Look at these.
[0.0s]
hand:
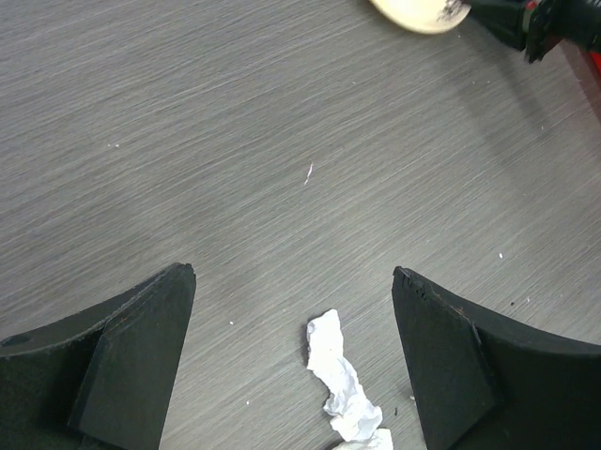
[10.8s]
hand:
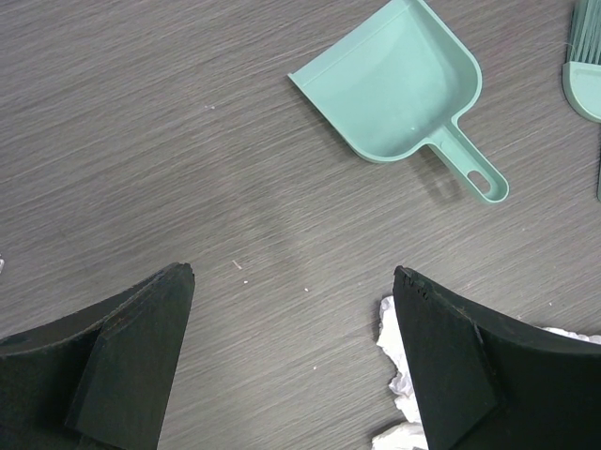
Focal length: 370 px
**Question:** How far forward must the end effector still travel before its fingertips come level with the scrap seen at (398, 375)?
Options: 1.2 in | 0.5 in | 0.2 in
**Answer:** 1.2 in

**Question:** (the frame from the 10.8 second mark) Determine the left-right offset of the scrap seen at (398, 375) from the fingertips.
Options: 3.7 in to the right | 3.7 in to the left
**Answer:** 3.7 in to the right

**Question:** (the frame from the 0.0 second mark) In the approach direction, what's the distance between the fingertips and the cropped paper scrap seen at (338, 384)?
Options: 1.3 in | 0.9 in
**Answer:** 0.9 in

